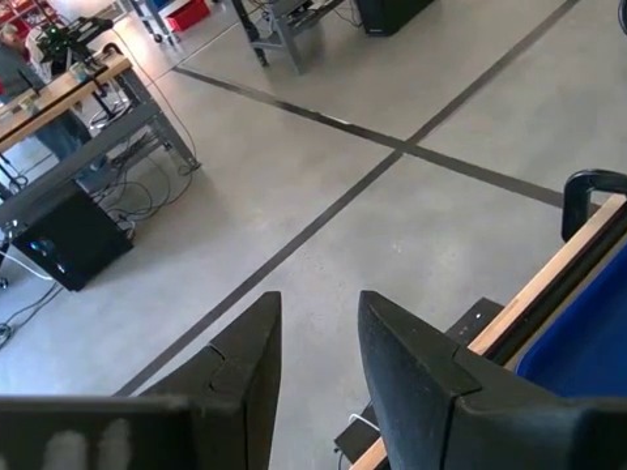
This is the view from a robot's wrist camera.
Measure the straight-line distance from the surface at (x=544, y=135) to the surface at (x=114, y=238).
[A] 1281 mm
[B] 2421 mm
B
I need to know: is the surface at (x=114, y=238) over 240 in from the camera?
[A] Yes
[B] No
B
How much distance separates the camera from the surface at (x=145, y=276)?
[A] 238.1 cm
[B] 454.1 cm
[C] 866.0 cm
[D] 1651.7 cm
A
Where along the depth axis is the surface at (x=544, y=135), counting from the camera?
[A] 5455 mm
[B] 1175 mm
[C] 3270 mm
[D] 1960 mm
D
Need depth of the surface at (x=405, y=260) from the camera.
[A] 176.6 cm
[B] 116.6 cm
A
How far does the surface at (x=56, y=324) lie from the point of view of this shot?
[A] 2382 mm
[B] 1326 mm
A
